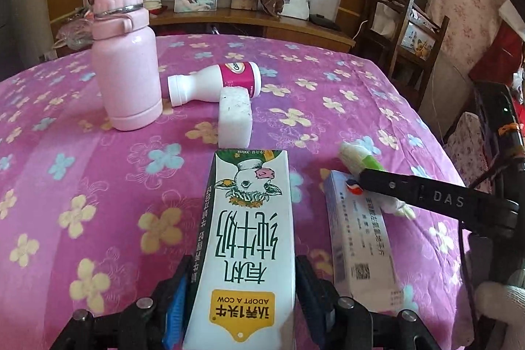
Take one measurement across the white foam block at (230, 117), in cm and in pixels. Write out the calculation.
Physical size: about 3.0 cm
Edges: (218, 117), (252, 117)
Size in pixels = 252 - 218 = 34 px
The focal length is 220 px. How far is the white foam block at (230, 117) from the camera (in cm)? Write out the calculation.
Depth = focal length * physical size / size in pixels = 220 * 3.0 / 34 = 19.4 cm
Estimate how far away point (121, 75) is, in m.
0.164
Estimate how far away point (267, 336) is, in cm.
7.6
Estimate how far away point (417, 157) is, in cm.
25.9
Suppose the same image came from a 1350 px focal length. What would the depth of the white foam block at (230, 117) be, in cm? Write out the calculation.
Depth = focal length * physical size / size in pixels = 1350 * 3.0 / 34 = 119.1 cm
